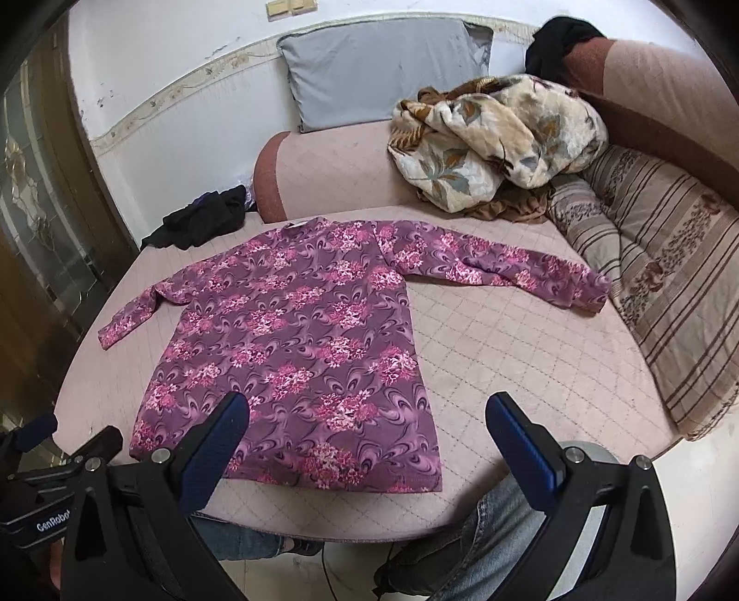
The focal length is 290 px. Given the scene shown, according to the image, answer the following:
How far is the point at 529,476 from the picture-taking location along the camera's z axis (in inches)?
2.71

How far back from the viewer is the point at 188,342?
1.398 ft

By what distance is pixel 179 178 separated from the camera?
0.943m

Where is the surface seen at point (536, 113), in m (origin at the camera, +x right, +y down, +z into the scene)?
(0.365, -0.425, 0.421)

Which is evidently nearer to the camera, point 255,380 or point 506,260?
point 255,380

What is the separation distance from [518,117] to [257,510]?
2.701 ft

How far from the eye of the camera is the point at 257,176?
2.406 ft

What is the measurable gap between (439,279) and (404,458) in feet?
1.014

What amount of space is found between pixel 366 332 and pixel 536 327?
0.253 meters

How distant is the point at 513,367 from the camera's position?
1.087 feet

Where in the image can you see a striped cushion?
[665, 301]

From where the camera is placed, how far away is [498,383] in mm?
319

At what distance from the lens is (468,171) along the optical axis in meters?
0.539

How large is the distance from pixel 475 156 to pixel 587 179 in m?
0.341

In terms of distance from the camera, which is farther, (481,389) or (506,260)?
(506,260)

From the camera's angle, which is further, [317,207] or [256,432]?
[317,207]

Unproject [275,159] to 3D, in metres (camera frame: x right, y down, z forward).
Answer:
(-0.265, -0.438, 0.712)

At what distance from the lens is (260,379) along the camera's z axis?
1.220 ft
